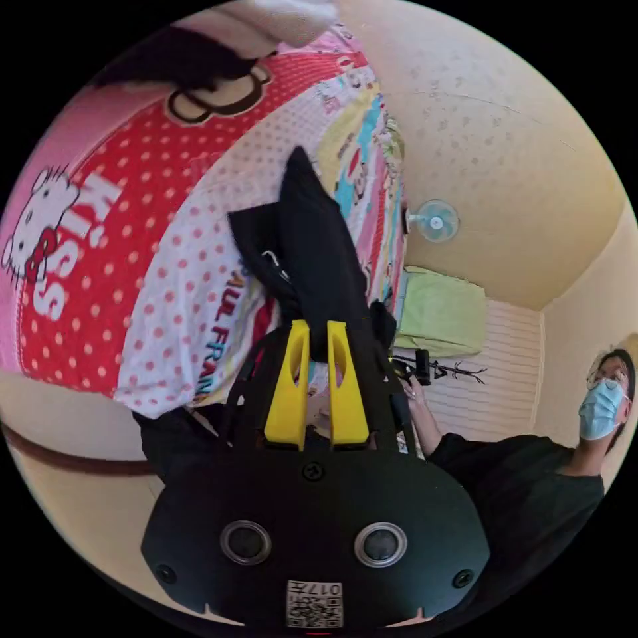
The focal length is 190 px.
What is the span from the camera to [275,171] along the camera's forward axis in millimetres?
239

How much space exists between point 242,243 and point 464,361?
123.92 inches

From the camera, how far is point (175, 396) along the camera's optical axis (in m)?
0.17

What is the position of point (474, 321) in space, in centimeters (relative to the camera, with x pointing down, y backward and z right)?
(-7.0, -220.4, 219.3)

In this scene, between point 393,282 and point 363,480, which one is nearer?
point 363,480

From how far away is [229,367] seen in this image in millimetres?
240

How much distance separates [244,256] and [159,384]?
0.612 ft

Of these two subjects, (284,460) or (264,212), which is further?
(264,212)

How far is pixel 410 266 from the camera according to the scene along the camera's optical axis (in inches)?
99.01

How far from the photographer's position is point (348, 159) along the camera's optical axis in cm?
46.1

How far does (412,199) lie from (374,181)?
1.22 meters

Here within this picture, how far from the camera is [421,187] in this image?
4.475 ft

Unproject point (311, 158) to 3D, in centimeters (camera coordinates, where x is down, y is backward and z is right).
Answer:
(-35.7, -30.5, -2.6)

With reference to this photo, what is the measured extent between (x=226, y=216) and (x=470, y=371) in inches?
125.84

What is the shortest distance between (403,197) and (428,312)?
1545mm

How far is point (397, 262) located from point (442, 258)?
1.39 metres

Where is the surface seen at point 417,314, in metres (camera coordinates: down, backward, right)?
(-0.158, -2.397, 1.286)

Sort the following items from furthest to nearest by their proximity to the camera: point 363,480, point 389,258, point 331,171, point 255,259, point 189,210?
point 389,258
point 331,171
point 255,259
point 189,210
point 363,480

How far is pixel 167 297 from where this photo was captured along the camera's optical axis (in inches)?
5.88

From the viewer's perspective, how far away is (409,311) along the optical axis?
7.978ft

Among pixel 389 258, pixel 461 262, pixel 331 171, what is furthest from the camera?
pixel 461 262

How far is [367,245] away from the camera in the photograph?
707 mm

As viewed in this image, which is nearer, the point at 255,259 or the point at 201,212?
the point at 201,212
